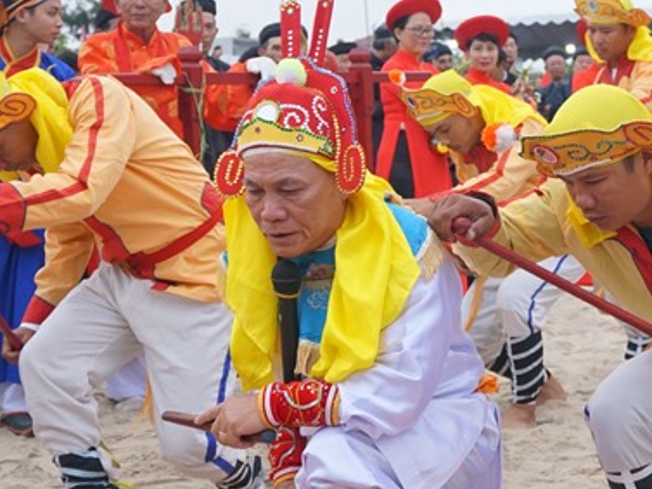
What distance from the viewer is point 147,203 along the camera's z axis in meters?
4.44

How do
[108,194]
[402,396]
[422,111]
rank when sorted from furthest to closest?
1. [422,111]
2. [108,194]
3. [402,396]

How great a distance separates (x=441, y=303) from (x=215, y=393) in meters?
1.36

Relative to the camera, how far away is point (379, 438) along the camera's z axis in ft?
10.3

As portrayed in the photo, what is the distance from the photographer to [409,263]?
3.25 metres

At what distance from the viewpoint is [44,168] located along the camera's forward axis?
449 cm

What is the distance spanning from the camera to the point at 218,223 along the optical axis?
463 centimetres

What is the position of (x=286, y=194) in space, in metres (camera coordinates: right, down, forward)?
(-0.09, -0.12, 3.24)

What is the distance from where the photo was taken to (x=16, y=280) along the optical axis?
6693 millimetres

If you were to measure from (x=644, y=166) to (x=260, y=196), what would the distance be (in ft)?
3.14

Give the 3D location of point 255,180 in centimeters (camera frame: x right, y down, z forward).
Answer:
(-17, -16, 326)

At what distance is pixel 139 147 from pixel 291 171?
1368 mm

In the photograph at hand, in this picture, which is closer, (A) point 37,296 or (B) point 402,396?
(B) point 402,396

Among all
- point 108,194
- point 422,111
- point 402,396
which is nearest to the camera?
point 402,396

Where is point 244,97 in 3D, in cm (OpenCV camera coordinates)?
(-38, -70, 641)

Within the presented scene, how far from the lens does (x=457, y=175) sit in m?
6.67

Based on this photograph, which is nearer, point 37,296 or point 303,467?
point 303,467

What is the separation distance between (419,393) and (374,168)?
547 centimetres

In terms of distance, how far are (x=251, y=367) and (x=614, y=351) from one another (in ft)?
14.1

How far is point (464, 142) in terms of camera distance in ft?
19.9

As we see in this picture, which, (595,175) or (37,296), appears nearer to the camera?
(595,175)

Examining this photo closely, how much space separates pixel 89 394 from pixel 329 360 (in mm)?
1531

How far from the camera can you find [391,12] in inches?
323
